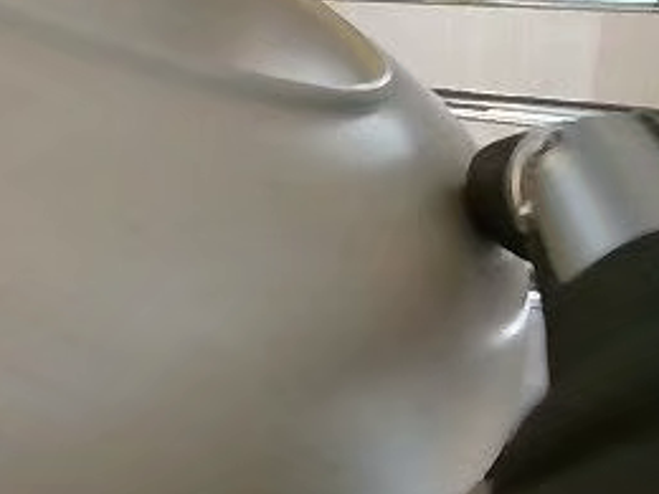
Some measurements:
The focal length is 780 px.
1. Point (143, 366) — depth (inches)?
3in
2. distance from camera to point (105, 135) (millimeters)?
74mm
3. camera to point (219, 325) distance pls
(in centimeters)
8cm
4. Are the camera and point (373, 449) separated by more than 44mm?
yep
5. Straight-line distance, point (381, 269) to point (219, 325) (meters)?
0.02m
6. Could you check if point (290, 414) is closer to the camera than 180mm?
yep
